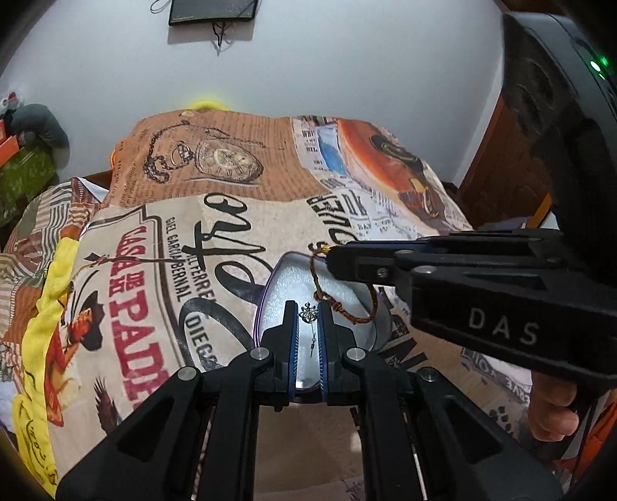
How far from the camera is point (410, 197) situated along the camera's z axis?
0.496 m

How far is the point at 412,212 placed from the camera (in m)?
0.431

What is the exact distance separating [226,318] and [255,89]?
121.4 cm

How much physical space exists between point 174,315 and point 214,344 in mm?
39

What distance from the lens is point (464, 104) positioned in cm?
131.0

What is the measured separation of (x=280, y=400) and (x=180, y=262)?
7.19 inches

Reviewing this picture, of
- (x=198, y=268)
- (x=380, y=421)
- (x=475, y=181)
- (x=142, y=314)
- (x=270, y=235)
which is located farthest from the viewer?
(x=475, y=181)

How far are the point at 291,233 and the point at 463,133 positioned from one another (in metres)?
2.077

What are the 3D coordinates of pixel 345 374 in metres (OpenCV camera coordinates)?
(0.012, 0.043, 0.073)

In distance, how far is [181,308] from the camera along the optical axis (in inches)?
6.39

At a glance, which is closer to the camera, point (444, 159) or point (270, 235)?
point (270, 235)

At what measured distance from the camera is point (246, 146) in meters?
0.469

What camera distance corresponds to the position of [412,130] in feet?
4.660

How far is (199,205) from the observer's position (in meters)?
0.282

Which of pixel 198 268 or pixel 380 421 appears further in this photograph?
pixel 198 268

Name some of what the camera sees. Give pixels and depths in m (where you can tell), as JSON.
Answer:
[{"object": "brown braided cord bracelet", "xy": [372, 308]}, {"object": "small silver pendant", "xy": [308, 315]}, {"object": "yellow cloth", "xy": [58, 292]}, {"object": "small dish", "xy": [276, 296], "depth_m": 0.163}, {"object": "printed newspaper-style cloth", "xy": [239, 185], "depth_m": 0.363}]

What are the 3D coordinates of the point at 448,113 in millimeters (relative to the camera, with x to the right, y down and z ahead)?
(1052, -1025, 1353)

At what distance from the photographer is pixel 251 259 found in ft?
0.693
